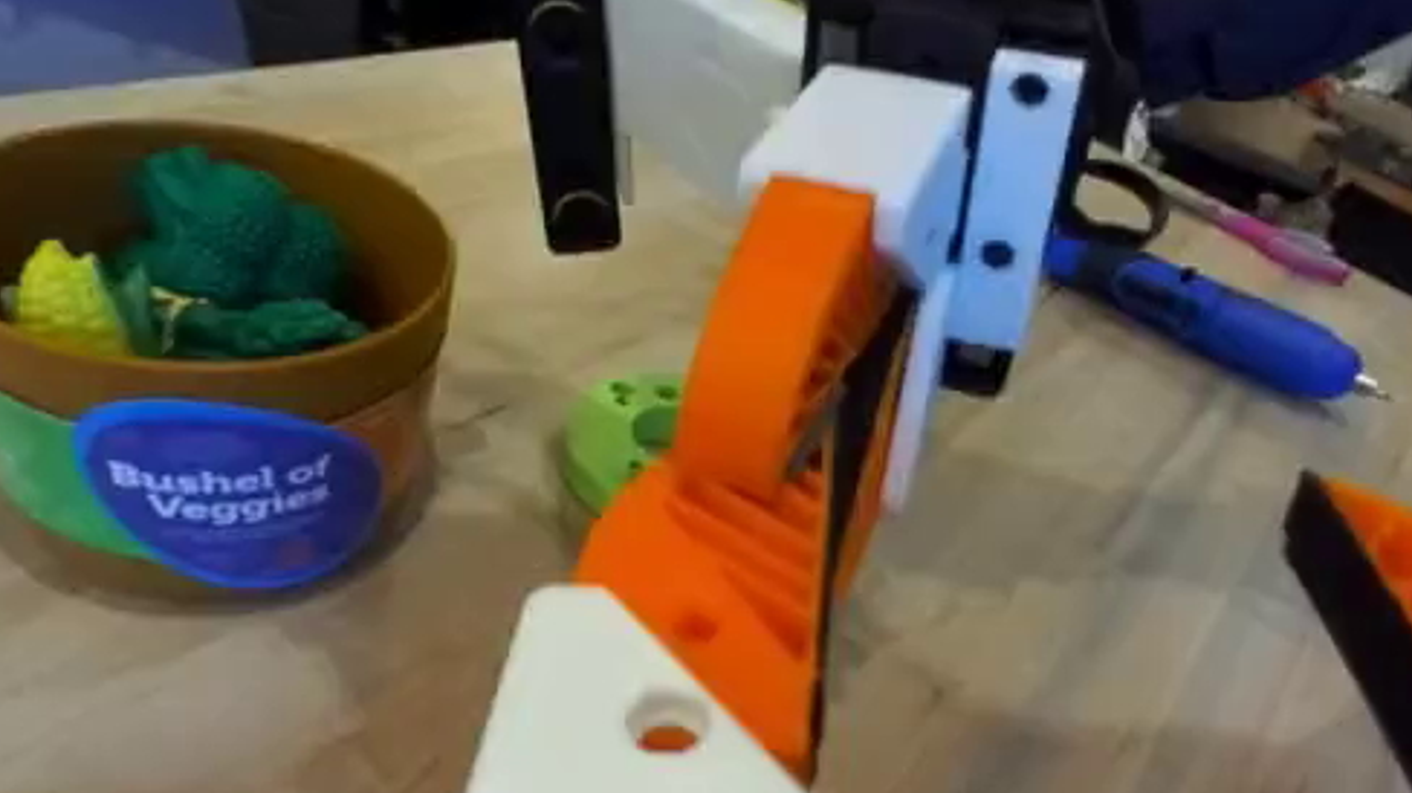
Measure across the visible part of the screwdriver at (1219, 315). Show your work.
Actual size ≈ 4.3 cm
Opposite edges: (1204, 354), (1232, 287)
Size in the image = sqrt((1232 - 1204)^2 + (354 - 287)^2) = 73 px
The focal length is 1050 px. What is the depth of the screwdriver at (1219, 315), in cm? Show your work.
Depth = focal length * actual size / size in the image = 1050 * 4.3 / 73 = 61.8 cm
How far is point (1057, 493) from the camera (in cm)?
50.1
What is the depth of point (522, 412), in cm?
43.5
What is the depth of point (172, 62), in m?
1.440
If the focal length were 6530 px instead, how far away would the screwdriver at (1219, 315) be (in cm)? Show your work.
Depth = focal length * actual size / size in the image = 6530 * 4.3 / 73 = 384.6 cm
